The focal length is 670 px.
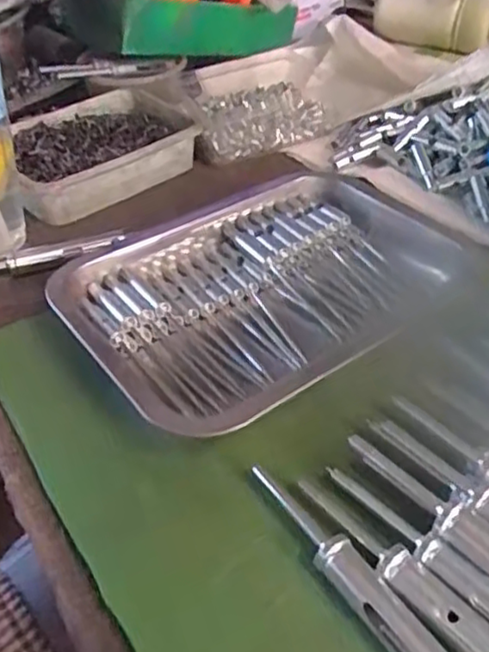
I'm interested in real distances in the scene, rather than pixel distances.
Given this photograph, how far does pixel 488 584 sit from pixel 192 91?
1.812 ft

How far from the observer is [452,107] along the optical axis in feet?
2.029

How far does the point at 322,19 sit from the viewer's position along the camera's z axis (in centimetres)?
81.4

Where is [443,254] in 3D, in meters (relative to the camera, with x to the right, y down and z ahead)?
(0.138, -0.050, 0.463)

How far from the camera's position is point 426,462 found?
341 mm

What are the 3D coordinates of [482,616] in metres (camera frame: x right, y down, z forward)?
(0.104, 0.126, 0.298)

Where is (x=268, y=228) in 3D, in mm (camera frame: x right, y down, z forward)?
(18, -74, 503)

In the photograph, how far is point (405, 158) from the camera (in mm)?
604

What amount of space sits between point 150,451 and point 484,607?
18.6 centimetres

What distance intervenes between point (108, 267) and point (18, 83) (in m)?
0.356

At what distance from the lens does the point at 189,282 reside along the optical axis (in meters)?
0.475

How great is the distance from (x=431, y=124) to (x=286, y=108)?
5.73 inches

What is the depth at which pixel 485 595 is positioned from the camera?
0.995 ft

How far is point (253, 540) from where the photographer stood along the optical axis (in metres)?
0.333

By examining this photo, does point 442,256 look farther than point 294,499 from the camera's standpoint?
Yes

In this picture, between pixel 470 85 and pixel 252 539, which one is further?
pixel 470 85

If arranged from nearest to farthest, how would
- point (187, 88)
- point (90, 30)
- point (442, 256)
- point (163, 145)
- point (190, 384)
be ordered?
point (190, 384) → point (442, 256) → point (163, 145) → point (187, 88) → point (90, 30)

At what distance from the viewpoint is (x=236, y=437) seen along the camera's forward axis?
1.258 feet

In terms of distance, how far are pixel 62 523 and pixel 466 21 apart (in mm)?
730

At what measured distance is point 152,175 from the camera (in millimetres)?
607

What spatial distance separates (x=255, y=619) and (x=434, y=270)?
0.255 meters

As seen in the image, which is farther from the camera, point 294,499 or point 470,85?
point 470,85

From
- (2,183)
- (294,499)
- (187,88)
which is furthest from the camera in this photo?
(187,88)
